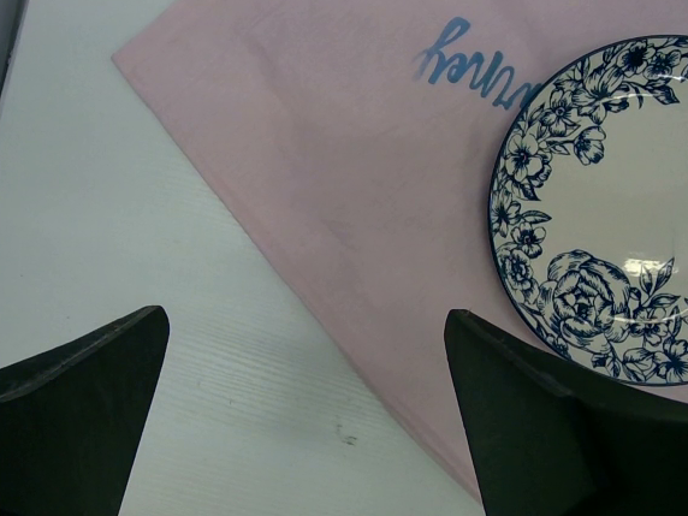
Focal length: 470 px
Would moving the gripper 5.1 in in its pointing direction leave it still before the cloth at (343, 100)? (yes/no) Yes
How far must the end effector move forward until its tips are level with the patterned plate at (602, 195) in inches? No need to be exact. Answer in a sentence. To be level with the patterned plate at (602, 195), the gripper must still advance 6 in.
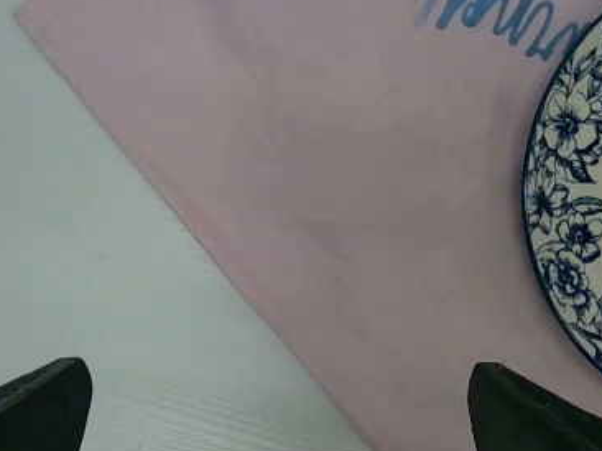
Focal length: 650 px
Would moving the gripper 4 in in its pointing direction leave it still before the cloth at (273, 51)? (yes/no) Yes
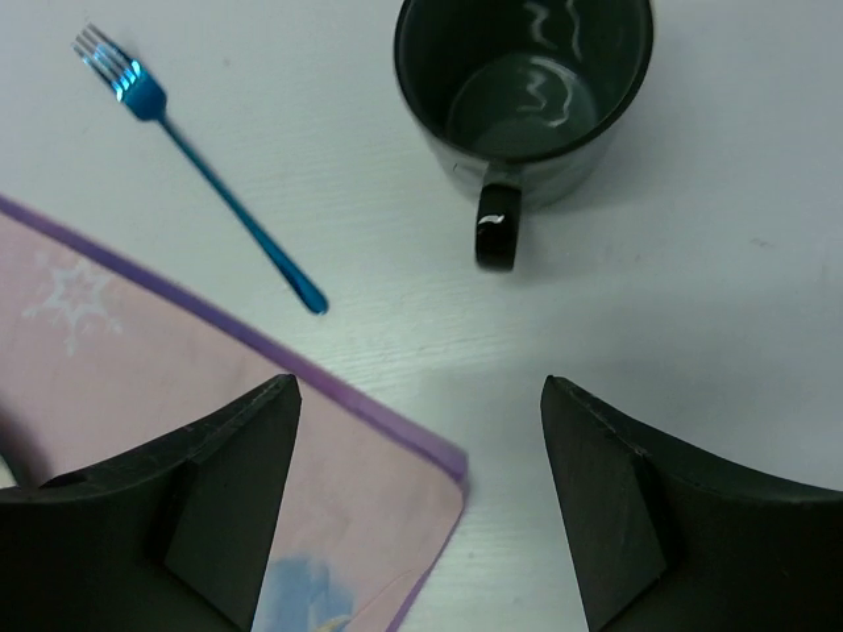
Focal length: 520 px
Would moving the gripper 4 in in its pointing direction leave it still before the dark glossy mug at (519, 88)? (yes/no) Yes
